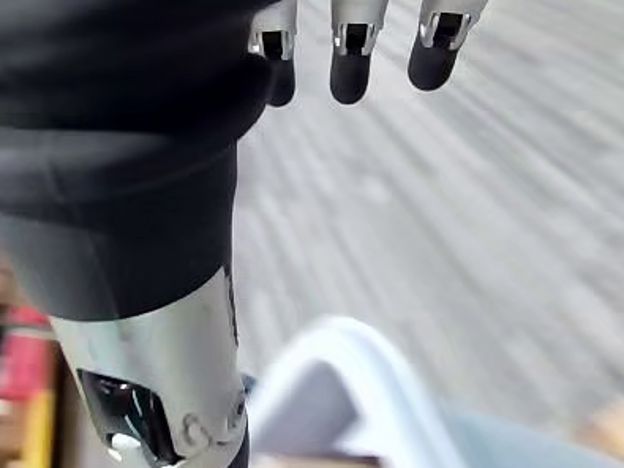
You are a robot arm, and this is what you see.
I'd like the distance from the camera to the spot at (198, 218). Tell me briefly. Close to 2.6 in.
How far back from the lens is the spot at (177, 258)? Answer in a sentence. It's roughly 2.6 in from the lens.
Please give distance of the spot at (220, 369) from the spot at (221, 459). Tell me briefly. Roughly 1.0 in.
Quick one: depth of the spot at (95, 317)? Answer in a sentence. The spot at (95, 317) sits about 2.6 in away.
